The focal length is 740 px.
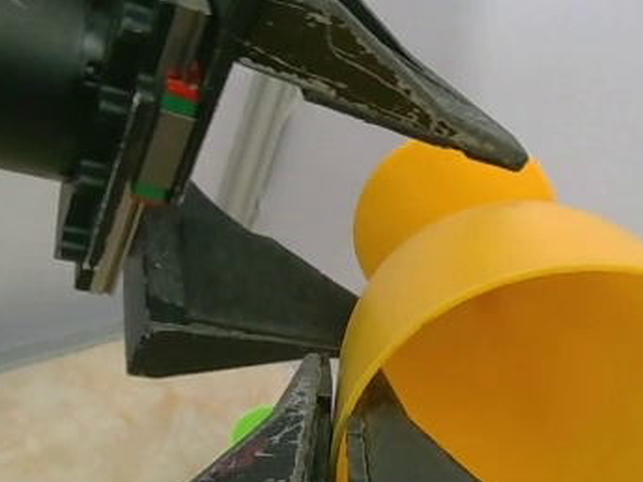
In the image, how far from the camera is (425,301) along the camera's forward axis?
113 mm

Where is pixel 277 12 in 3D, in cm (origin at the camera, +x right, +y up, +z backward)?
(-0.9, 4.5, -14.8)

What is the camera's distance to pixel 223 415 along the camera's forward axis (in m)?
0.705

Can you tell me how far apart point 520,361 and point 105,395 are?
56.7 cm

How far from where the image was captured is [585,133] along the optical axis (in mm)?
583

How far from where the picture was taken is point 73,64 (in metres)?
0.172

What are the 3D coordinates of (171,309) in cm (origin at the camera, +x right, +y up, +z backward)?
(-4.0, -1.8, -19.6)

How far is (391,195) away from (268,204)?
60.4 cm

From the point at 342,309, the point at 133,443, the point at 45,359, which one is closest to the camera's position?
the point at 342,309

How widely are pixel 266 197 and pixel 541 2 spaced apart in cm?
37.9

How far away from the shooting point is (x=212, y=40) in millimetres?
156

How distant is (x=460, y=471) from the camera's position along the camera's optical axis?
0.288 ft

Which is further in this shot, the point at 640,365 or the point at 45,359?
the point at 45,359

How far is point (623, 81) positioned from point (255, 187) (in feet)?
1.365

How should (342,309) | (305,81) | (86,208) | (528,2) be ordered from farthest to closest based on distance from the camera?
(528,2)
(342,309)
(86,208)
(305,81)

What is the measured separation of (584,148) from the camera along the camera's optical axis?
58.6 cm

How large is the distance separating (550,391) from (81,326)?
0.692 m

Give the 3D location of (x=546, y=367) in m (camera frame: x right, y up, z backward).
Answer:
(0.056, -0.031, -0.179)

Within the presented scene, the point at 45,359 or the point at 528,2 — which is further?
the point at 45,359

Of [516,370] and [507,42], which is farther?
[507,42]

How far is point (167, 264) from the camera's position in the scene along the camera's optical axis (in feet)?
0.686

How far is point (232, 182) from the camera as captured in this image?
82.0 cm

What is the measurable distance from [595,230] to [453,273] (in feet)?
0.093
